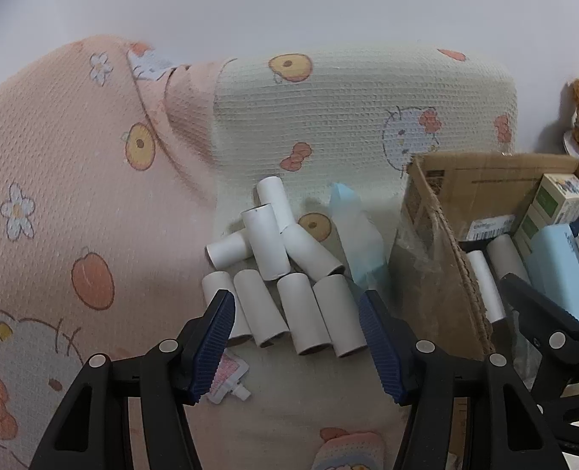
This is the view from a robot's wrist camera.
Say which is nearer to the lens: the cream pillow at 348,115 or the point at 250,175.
the cream pillow at 348,115

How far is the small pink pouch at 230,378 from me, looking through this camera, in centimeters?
around 28.2 centimeters

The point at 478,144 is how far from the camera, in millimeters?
around 320 millimeters

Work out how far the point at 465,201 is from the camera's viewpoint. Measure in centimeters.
around 21.9 centimeters

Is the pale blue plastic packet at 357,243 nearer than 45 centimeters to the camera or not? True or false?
true

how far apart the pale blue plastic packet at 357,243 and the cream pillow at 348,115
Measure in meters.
around 0.173 meters

